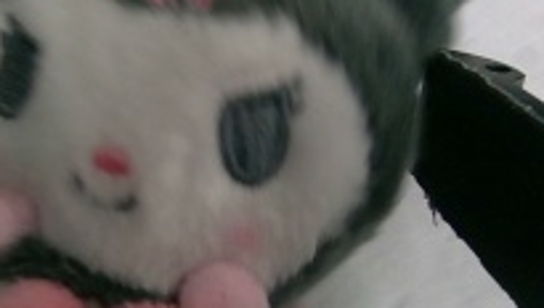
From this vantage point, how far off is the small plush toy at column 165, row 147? 2.7 in
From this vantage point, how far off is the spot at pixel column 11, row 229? 2.7 in
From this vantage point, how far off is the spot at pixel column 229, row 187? 2.8 in
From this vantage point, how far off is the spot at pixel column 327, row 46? 2.9 in
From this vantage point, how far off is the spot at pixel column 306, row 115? 2.9 in
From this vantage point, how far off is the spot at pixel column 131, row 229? 2.7 in
